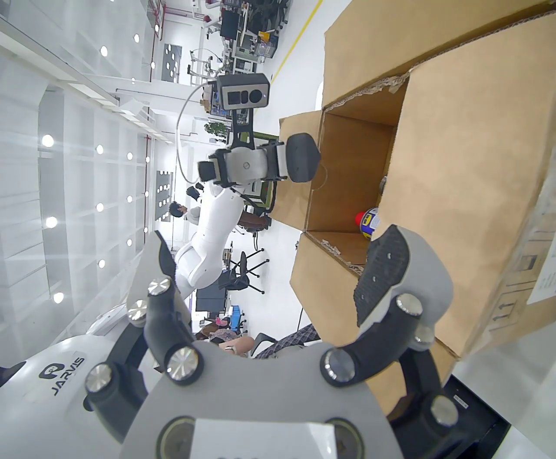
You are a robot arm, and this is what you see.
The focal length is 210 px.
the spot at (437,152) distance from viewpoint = 15.9 cm
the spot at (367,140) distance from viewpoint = 39.1 cm
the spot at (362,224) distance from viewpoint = 37.8 cm
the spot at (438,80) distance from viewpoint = 15.6 cm
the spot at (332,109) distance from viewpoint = 33.8 cm
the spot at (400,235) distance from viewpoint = 8.1 cm
